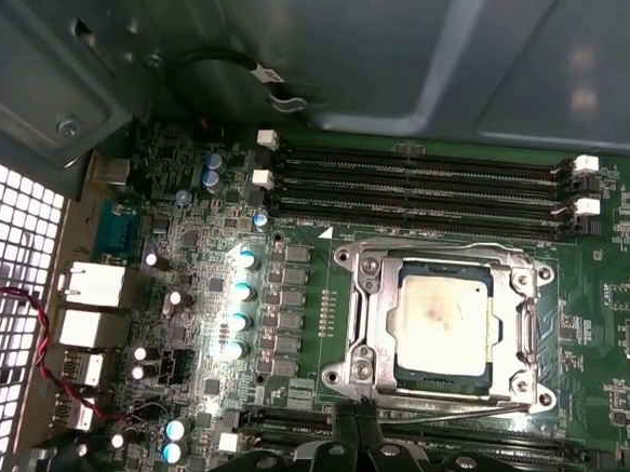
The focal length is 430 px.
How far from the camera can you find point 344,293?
0.655 ft

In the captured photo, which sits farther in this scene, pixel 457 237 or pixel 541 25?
pixel 457 237

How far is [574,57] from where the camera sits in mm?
148

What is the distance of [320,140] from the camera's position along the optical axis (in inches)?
8.57

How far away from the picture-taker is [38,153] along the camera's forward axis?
0.156 m

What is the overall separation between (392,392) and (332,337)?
3.6 centimetres

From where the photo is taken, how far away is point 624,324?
0.191m

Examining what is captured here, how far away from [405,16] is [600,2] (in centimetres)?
5.7

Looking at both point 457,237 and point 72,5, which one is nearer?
point 72,5

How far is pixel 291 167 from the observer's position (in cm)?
21.0

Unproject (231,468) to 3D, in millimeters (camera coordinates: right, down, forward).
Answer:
(-19, 52, 95)

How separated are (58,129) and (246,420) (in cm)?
13.3

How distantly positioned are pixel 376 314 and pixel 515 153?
0.106 meters

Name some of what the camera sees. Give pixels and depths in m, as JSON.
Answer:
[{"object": "lever", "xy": [452, 414], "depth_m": 0.184}, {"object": "closed cover", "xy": [443, 321], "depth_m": 0.187}]

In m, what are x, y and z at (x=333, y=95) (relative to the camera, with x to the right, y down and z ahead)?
(0.008, -0.064, 0.195)

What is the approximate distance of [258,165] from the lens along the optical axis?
8.42 inches

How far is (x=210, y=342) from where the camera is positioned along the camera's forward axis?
0.649 feet
